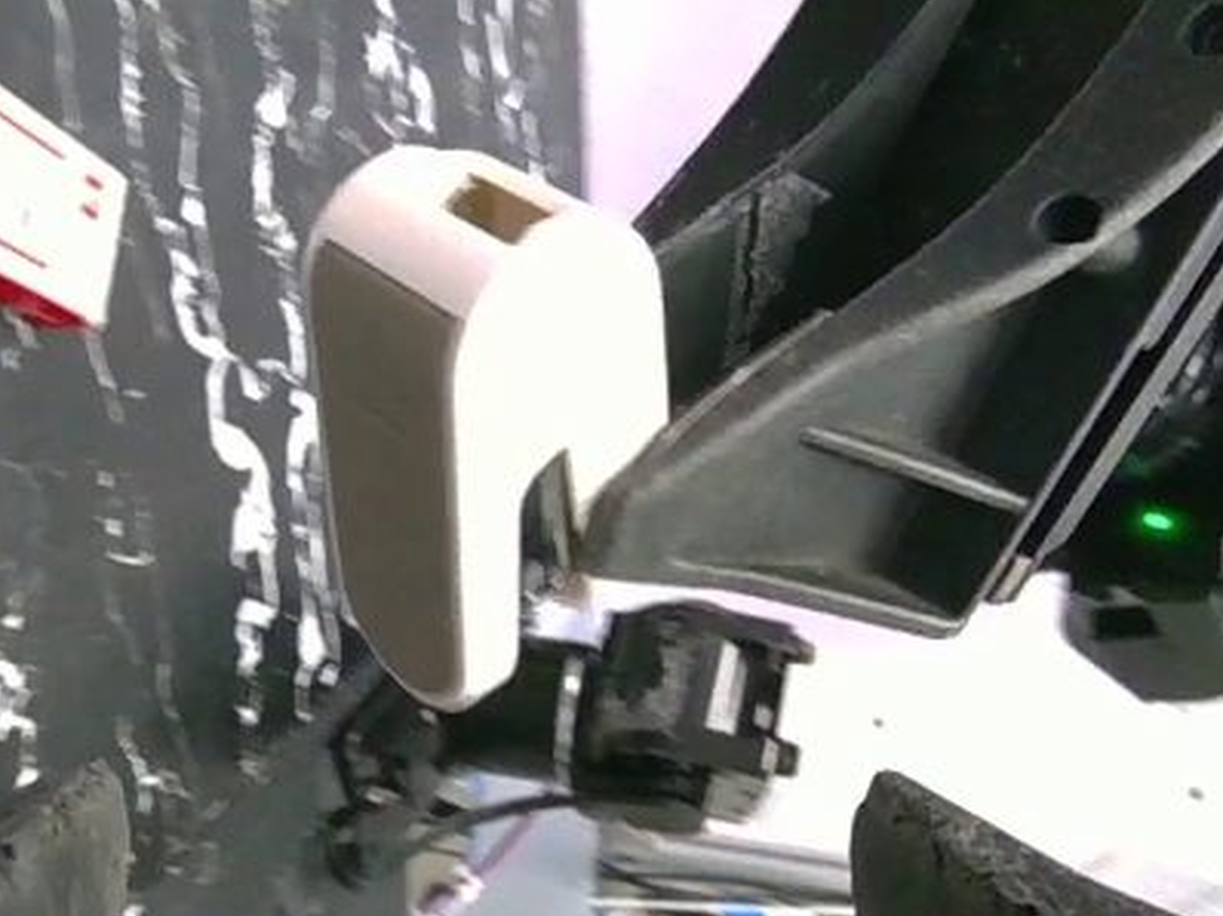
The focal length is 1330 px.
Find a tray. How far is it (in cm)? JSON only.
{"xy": [471, 431], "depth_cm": 13.8}
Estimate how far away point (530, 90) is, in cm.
61.9
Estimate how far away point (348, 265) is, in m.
0.137
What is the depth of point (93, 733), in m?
0.352
